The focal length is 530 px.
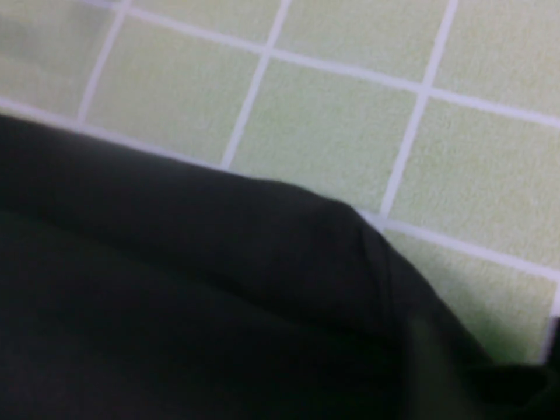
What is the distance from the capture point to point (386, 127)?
0.145m

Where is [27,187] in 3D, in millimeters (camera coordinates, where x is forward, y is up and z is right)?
(147, 6, -68)

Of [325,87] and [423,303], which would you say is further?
[325,87]

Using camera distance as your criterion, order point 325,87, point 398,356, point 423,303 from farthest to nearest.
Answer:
point 325,87
point 423,303
point 398,356

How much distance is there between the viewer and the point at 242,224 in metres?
0.135

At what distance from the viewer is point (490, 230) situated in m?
0.135

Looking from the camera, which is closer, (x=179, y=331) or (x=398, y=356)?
(x=398, y=356)

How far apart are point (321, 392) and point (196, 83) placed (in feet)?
0.302

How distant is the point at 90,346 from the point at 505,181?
0.372 ft

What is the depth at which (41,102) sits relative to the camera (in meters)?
0.163

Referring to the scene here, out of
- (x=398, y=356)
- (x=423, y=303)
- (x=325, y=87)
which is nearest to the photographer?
(x=398, y=356)

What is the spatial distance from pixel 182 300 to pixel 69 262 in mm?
32

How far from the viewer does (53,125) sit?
16.0 cm

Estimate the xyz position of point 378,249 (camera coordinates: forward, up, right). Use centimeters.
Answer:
(12.8, -1.0, 2.4)

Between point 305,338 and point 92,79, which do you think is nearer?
point 305,338

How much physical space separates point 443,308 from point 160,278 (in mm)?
71

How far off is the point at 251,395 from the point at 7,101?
0.377 ft

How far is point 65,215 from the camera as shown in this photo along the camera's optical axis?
0.144 metres

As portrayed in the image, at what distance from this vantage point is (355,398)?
0.401ft

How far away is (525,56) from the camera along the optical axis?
14.2cm

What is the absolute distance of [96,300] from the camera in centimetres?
13.6

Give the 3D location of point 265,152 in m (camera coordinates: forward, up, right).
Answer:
(0.149, 0.016, -0.004)
